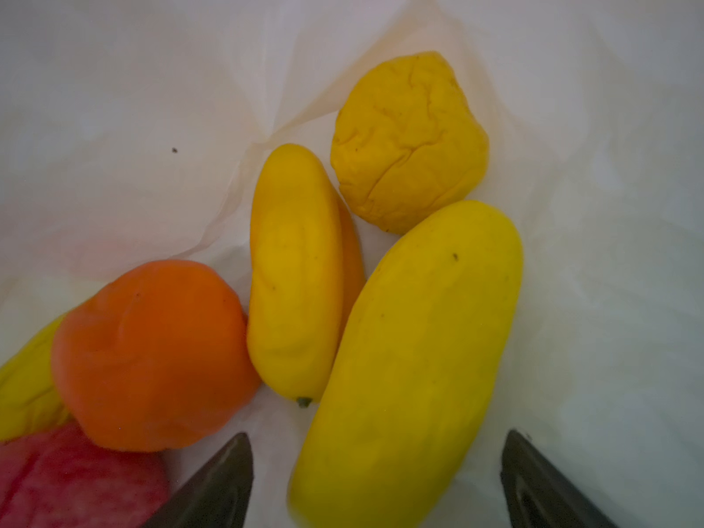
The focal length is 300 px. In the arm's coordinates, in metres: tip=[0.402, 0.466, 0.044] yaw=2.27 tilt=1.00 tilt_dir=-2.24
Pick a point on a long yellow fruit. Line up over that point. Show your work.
Long yellow fruit: pixel (406, 398)
Where the gripper would land: (397, 449)
Gap right in the picture ~ 0.014 m
Gap up in the picture ~ 0.012 m
Picture right, in the arm's axes = (cos(yaw), sin(yaw)) = (cos(2.27), sin(2.27)) = (-0.644, 0.765)
Picture up, in the arm's axes = (-sin(yaw), cos(yaw)) = (-0.765, -0.644)
Move = gap right * picture right + gap up * picture up = 0.014 * (-0.644, 0.765) + 0.012 * (-0.765, -0.644) = (-0.018, 0.003) m
Goal = tip + move = (0.402, 0.466) + (-0.018, 0.003) = (0.384, 0.469) m
Length of the move = sqrt((-0.018)**2 + 0.003**2) = 0.018 m
Already lined up (within 0.02 m)? 0.018 < 0.02, so yes
